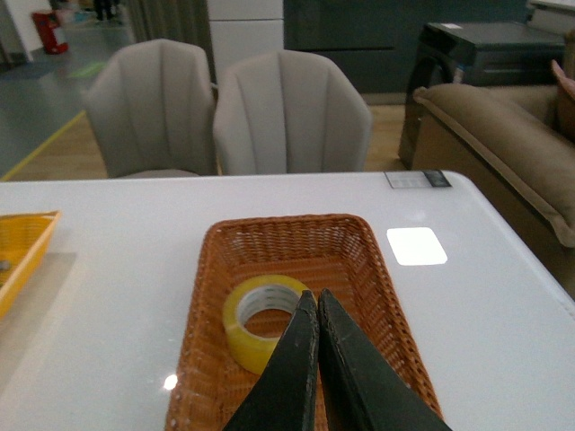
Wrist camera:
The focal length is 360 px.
Question: What's the z-distance of the tape at (256, 318) from the camera (centimeters)? Answer in a sentence.
Answer: The tape at (256, 318) has a depth from the camera of 46.8 centimetres.

Question: What's the z-distance of the basket at (201, 314) from the camera (centimeters)? Answer in a sentence.
Answer: The basket at (201, 314) has a depth from the camera of 41.6 centimetres.

Question: What's the z-distance of the spot at (456, 258) from the camera (centimeters)? Answer in a sentence.
Answer: The spot at (456, 258) has a depth from the camera of 59.4 centimetres.

Question: What's the z-distance of the spot at (464, 233) from the camera (centimeters)? Answer in a sentence.
Answer: The spot at (464, 233) has a depth from the camera of 65.2 centimetres.

Question: What's the z-distance of the spot at (212, 391) from the camera (centimeters)? Answer in a sentence.
Answer: The spot at (212, 391) has a depth from the camera of 38.0 centimetres.

Question: What's the z-distance of the spot at (574, 251) from the camera (centimeters)? Answer in a sentence.
Answer: The spot at (574, 251) has a depth from the camera of 85.1 centimetres.

Question: Quick one: depth of the spot at (108, 382) (centimeters)? Answer in a sentence.
Answer: The z-distance from the camera to the spot at (108, 382) is 41.7 centimetres.

Question: So how far away from us is the spot at (503, 251) in this picture (centimeters)? Tell me briefly.
Answer: The scene depth at the spot at (503, 251) is 61.5 centimetres.

